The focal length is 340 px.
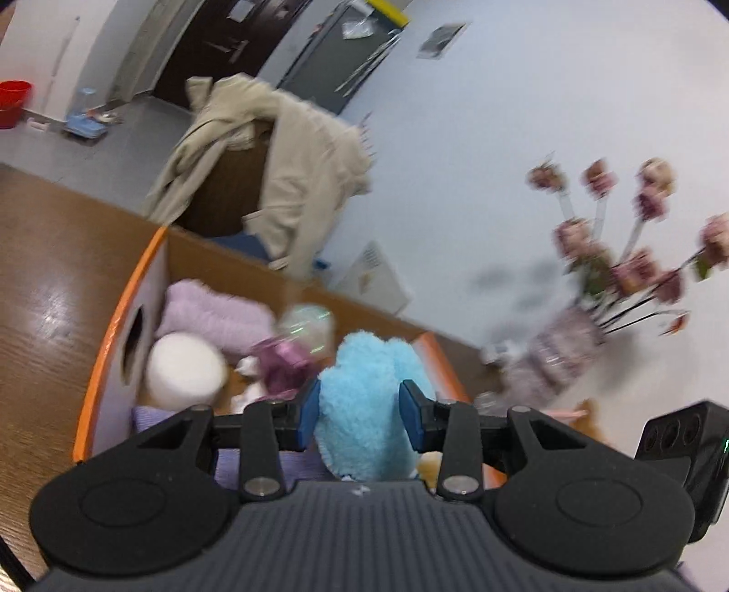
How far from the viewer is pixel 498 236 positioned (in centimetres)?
95.2

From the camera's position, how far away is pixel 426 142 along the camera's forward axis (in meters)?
1.404

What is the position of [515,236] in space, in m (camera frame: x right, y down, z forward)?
(0.438, -0.194, 0.898)

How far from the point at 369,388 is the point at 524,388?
0.567 m

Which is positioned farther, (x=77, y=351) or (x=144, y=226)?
(x=144, y=226)

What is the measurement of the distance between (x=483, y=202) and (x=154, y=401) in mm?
1069

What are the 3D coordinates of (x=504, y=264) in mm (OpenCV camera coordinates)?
(400, -111, 905)

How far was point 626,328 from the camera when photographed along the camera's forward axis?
0.574 meters

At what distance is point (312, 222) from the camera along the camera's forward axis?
0.910m

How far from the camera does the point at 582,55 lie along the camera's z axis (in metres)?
0.783

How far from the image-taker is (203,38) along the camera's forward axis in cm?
279.7

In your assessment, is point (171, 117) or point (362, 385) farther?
point (171, 117)

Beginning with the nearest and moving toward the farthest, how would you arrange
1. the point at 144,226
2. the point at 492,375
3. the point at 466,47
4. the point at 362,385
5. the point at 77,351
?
the point at 362,385 < the point at 77,351 < the point at 144,226 < the point at 492,375 < the point at 466,47

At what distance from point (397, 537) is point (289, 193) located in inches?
35.80

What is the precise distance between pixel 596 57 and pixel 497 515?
1.383m

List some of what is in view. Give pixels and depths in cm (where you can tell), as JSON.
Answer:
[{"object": "brown wooden table", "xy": [41, 283]}, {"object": "lilac towel", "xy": [210, 314], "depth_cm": 26.6}, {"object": "fluffy light-blue plush toy", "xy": [365, 405], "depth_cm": 14.2}, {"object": "open orange-rimmed cardboard box", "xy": [118, 316], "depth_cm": 16.5}, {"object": "beige coat", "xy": [283, 178], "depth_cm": 84.9}]

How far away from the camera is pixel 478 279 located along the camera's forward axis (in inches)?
38.07

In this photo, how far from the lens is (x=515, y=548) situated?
0.132 ft
